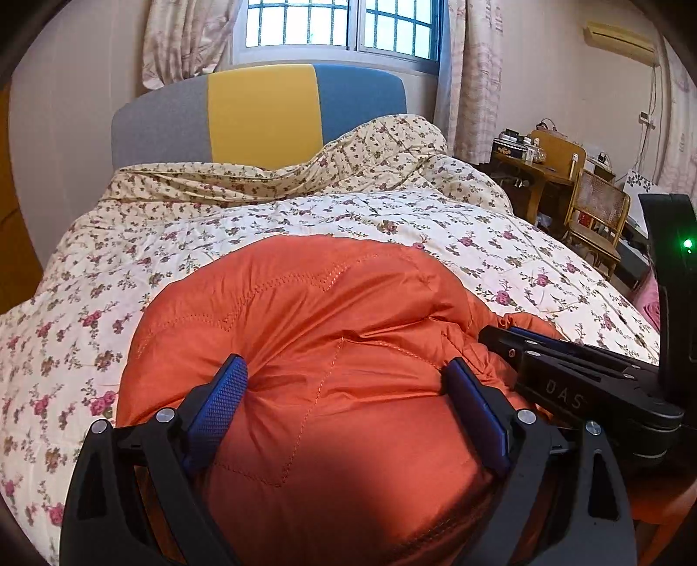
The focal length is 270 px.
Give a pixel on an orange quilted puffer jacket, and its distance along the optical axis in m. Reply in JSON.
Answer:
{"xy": [330, 331], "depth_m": 0.118}

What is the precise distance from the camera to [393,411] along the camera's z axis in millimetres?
92

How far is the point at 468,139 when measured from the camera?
1071mm

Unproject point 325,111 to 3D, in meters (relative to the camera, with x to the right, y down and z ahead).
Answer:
(-0.077, -0.603, 0.748)

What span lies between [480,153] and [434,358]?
1377 millimetres

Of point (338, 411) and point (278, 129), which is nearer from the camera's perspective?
point (338, 411)

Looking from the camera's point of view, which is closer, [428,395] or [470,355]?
[428,395]

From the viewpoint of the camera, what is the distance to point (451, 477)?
0.215 ft

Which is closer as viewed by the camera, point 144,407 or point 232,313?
point 144,407

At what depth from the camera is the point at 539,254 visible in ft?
1.085

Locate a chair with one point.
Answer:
[597,217]

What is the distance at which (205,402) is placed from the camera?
75 mm

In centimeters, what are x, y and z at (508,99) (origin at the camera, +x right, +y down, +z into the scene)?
(101.9, -123.1, 115.2)

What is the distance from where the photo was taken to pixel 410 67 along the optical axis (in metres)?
0.967

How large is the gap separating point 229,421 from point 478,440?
9.1 centimetres

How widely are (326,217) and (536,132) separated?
180.2cm

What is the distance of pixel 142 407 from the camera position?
0.078 meters

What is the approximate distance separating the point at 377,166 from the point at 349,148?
0.400ft

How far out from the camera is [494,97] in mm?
944
